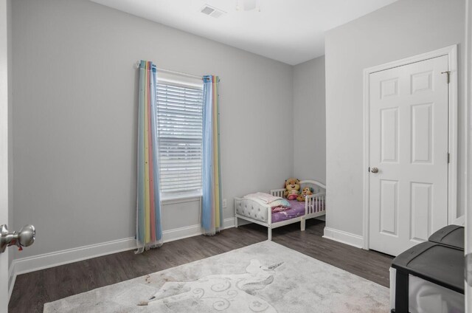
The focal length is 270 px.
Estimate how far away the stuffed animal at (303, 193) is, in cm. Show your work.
Edges: (297, 200), (311, 187)
Actual size ≈ 32.5 cm
Size in the image = √((311 - 297)² + (200 - 187)²) = 19 px
Depth = focal length × actual size / size in the image = 270 × 32.5 / 19 = 461.8 cm
